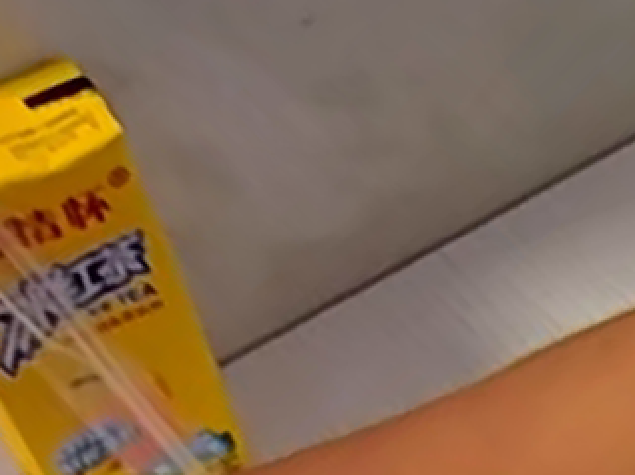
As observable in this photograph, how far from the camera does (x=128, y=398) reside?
38.5 centimetres

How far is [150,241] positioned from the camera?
0.359 m

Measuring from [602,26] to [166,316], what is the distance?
0.181 meters

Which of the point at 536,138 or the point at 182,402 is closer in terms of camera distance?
the point at 182,402

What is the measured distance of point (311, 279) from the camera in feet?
1.512

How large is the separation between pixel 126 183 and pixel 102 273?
0.025 m

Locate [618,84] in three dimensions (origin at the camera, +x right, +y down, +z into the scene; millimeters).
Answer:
(102, -53, 481)

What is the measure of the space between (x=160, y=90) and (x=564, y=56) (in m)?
0.140

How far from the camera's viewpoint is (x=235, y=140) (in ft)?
1.358

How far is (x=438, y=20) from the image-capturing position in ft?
1.392

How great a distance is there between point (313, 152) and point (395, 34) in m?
0.043

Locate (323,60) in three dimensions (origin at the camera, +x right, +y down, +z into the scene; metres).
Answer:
(0.002, -0.050, 0.410)

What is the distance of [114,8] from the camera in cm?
38.2

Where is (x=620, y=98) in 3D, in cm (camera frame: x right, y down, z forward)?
(10.4, -4.8, 48.7)

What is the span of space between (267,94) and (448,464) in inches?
8.37

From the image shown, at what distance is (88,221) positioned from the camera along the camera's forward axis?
347 mm

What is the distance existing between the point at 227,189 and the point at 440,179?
80 mm

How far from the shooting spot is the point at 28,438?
0.385m

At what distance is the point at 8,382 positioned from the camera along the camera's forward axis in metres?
0.368
